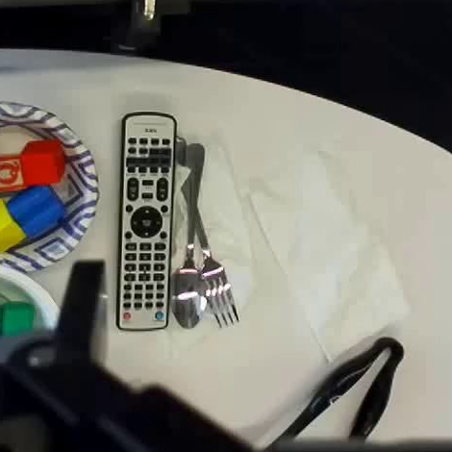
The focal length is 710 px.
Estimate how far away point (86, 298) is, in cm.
13.7
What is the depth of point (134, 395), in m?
0.098
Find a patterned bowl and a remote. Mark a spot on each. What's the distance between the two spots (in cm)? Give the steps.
Patterned bowl: pixel (13, 124), depth ≈ 61.8 cm
Remote: pixel (150, 129), depth ≈ 64.2 cm
Gap across the image ≈ 11.9 cm
Depth gap = 64.2 - 61.8 = 2.4 cm
Straight-line distance = sqrt(gap across the image^2 + depth gap^2) = sqrt(11.9^2 + 2.4^2) = 12.1 cm
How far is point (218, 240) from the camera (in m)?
0.687
